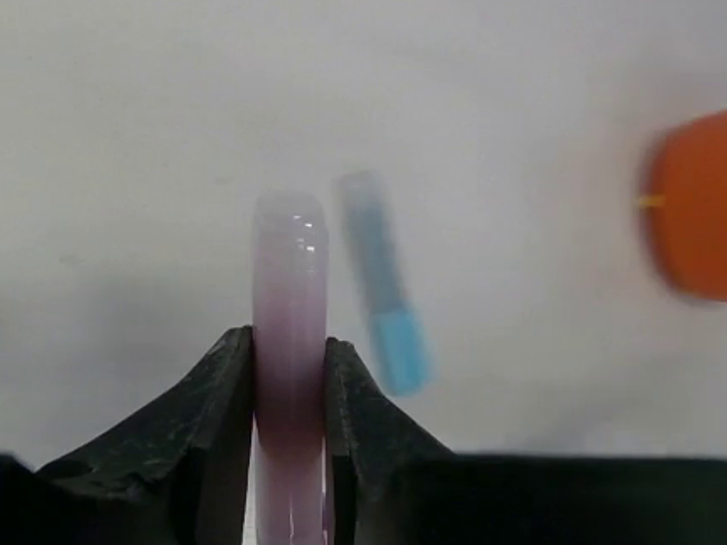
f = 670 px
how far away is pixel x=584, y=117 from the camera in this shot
Estimated at 44 centimetres.
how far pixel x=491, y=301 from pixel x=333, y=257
11 centimetres
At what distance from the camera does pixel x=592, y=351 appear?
I'd say 44 centimetres.
